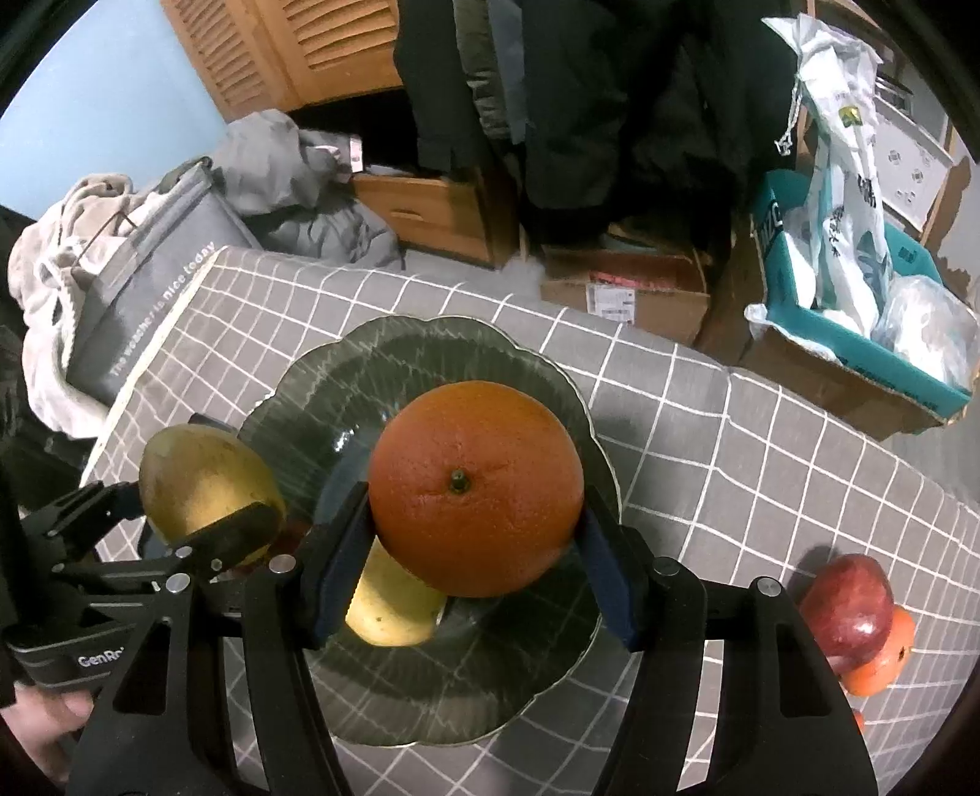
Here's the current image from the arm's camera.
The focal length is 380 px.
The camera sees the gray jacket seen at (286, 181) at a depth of 0.546m.
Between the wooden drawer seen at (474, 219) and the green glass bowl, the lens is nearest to the green glass bowl.
